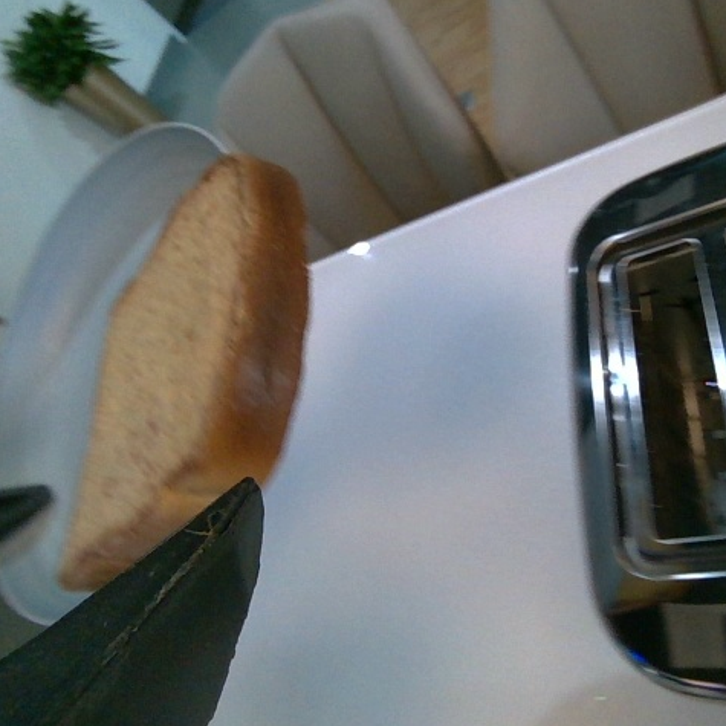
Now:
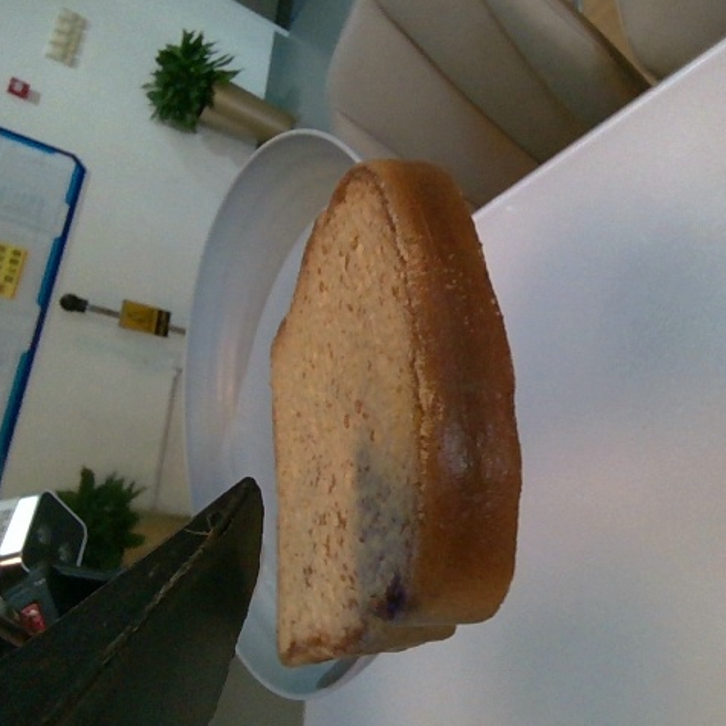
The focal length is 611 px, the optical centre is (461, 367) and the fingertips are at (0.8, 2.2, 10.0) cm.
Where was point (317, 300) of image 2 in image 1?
[169, 258]
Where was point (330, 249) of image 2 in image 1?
[190, 217]
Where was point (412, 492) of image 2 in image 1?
[218, 383]
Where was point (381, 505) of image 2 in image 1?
[190, 401]
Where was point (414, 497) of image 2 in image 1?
[219, 387]
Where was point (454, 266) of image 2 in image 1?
[284, 237]
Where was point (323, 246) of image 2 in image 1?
[184, 215]
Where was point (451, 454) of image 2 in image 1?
[252, 359]
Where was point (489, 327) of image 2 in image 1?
[299, 283]
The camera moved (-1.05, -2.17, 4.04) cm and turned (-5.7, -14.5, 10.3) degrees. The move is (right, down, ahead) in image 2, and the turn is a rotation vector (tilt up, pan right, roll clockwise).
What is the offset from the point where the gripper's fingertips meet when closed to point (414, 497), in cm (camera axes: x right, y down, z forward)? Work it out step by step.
In image 1: (219, 387)
Lens distortion: small
Corrected for the turn = (219, 387) rotated by (5.7, 14.5, -10.3) degrees = (386, 354)
Shift in y = 354 − 497 = -143 px
Pixels from centre = 354 − 367 = -13 px
Depth = (focal length × move down − pixels from centre × move ahead) / shift = (611 × (-2.17) − (-13) × 4.04) / (-143) = (-1325.87 − (-52.52)) / (-143) = -1273.35 / (-143) = 8.9 cm
Right of the camera = (x − centre x) × depth / focal length = (414 − 461) × 8.9 / 611 = -0.7 cm
Down from the camera = (y − centre y) × depth / focal length = (497 − 367) × 8.9 / 611 = 1.9 cm
From the fingertips = (right, down, depth) − fingertips = (-0.7, 1.9, 8.9) − (0.8, 2.2, 10.0) = (-1.5, -0.3, -1.1) cm
Is that point where the fingertips would close? yes
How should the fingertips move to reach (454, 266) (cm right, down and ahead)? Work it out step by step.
In image 1: (284, 237)
Lens distortion: small
Corrected for the turn = (284, 237) rotated by (5.7, 14.5, -10.3) degrees = (415, 199)
Shift in y = 199 − 266 = -67 px
Pixels from centre = 199 − 367 = -168 px
Depth = (focal length × move down − pixels from centre × move ahead) / shift = (611 × (-2.17) − (-168) × 4.04) / (-67) = (-1325.87 − (-678.72)) / (-67) = -647.15 / (-67) = 9.7 cm
Right of the camera = (x − centre x) × depth / focal length = (454 − 461) × 9.7 / 611 = -0.1 cm
Down from the camera = (y − centre y) × depth / focal length = (266 − 367) × 9.7 / 611 = -1.6 cm
From the fingertips = (right, down, depth) − fingertips = (-0.1, -1.6, 9.7) − (0.8, 2.2, 10.0) = (-0.9, -3.8, -0.3) cm
Is that point where the fingertips would close? no
